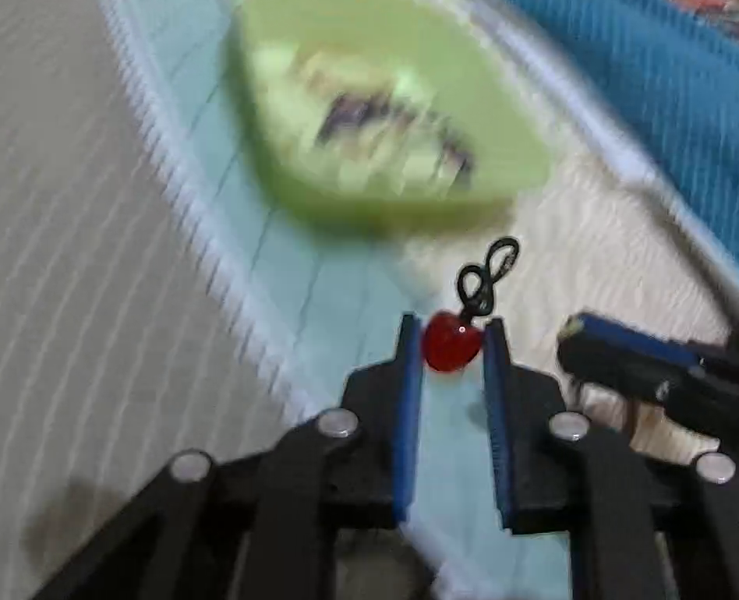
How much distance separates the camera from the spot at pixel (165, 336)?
The spot at pixel (165, 336) sits about 17.0 cm away.
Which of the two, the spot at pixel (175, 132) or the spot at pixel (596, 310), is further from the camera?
I think the spot at pixel (596, 310).
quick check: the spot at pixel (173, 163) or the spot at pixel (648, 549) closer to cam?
Closer: the spot at pixel (648, 549)
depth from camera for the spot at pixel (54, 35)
The spot at pixel (54, 35) sits about 19.8 cm away.
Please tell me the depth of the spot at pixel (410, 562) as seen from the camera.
16.6 cm or so.
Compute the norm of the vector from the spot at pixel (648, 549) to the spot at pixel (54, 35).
Approximately 31.6 cm.
